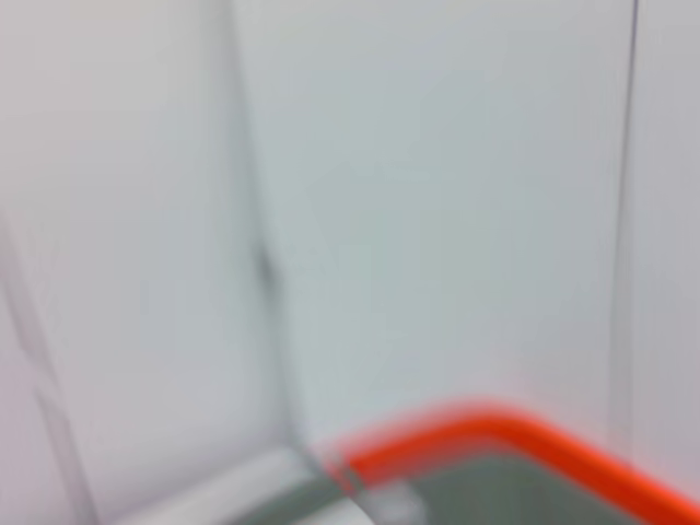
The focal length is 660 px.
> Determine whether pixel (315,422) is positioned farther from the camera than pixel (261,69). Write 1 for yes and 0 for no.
1
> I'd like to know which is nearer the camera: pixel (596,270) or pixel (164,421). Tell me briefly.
It's pixel (596,270).
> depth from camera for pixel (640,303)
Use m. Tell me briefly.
0.356 metres from the camera.
